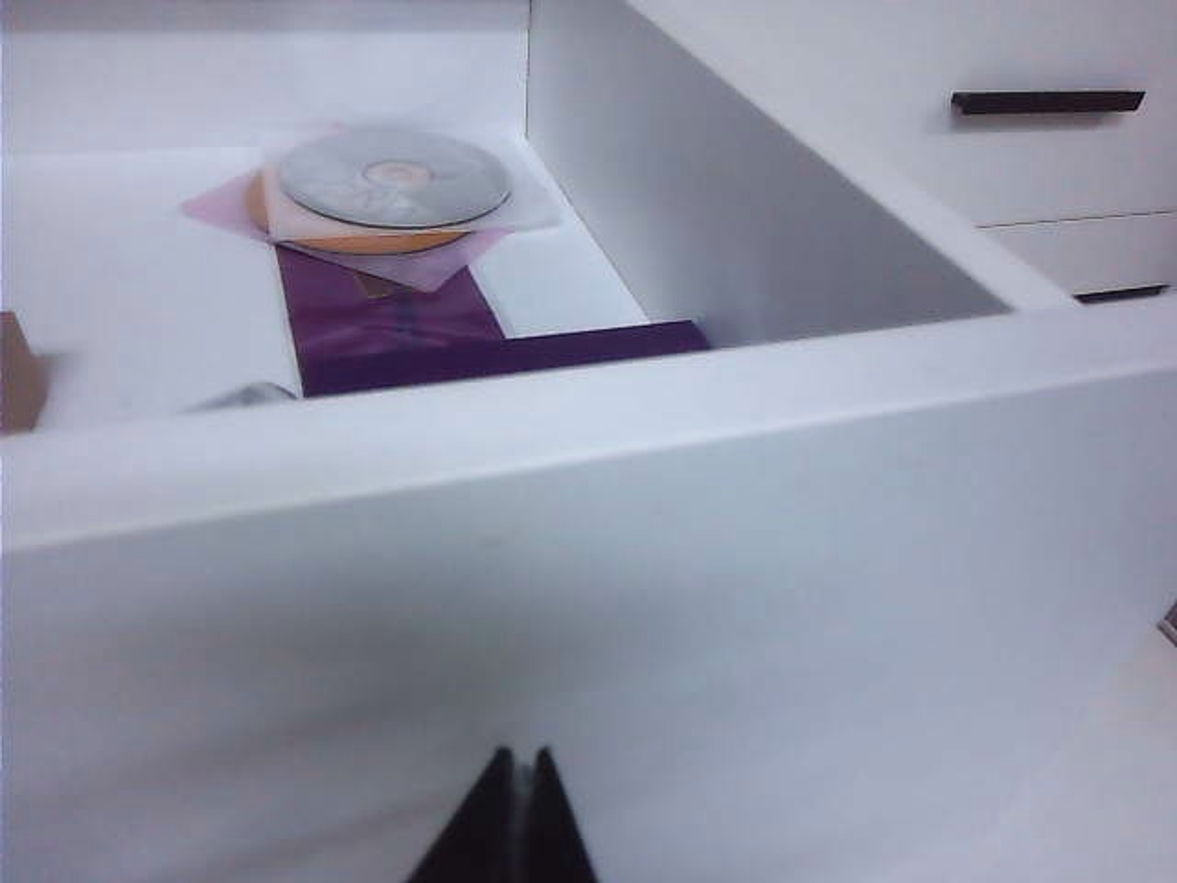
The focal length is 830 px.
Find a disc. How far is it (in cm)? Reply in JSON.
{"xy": [398, 179], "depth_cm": 45.3}
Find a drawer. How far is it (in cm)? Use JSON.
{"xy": [1106, 252], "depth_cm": 68.2}
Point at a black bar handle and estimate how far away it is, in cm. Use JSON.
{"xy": [1089, 100], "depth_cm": 56.1}
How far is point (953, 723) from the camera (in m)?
0.200
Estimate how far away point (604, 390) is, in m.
0.113
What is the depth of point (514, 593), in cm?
11.8
